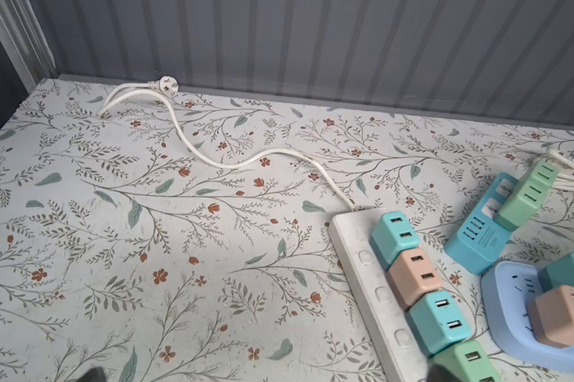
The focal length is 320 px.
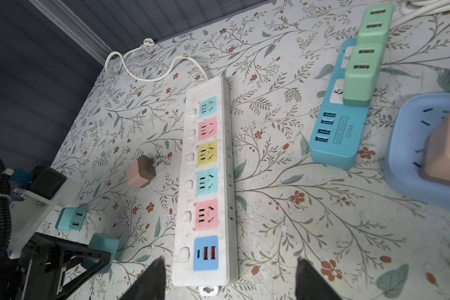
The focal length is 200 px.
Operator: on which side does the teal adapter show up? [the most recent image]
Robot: left
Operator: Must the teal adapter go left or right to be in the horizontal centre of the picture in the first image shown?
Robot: left
